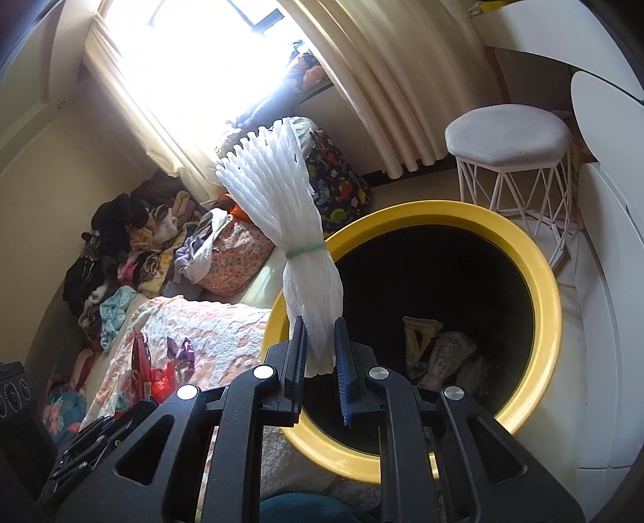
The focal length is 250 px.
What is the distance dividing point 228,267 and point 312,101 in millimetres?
1045

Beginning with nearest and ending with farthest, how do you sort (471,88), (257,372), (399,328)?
1. (257,372)
2. (399,328)
3. (471,88)

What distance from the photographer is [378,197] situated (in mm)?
1279

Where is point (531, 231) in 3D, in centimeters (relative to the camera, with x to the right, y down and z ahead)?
(73.0, -11.1, 61.5)

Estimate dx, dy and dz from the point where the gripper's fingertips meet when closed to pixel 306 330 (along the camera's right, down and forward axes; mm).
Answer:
(-8, -6, -16)

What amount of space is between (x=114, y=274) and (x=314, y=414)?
6.084 ft

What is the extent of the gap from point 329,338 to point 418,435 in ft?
0.24

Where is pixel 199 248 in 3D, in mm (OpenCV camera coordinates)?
(-706, -91, 1324)

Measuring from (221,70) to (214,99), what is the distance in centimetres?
25.6

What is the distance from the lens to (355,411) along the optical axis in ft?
0.21

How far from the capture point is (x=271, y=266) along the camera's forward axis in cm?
147.3

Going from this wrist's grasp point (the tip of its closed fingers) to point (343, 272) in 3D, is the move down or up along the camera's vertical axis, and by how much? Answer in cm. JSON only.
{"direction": "up", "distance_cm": 2.7}

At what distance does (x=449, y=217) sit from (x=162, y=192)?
1971 millimetres

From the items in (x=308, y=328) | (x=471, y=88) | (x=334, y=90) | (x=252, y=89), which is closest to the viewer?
(x=308, y=328)

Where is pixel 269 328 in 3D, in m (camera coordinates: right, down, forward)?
(-0.054, 0.067, 0.248)

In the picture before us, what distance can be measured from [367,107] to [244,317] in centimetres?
96.5

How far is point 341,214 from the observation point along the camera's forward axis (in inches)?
44.79

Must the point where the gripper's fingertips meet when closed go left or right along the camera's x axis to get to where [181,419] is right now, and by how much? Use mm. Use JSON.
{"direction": "left", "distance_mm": 41}

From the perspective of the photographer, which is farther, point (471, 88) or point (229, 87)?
point (229, 87)

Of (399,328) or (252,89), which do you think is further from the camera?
(252,89)

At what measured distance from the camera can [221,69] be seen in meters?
1.25

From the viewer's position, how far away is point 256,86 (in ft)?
4.29

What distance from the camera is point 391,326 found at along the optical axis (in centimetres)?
36.8

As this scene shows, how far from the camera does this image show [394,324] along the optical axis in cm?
37.1

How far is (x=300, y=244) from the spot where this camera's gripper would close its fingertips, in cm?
4.9

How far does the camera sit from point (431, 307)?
0.34 metres

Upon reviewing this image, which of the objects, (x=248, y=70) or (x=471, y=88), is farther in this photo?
(x=248, y=70)
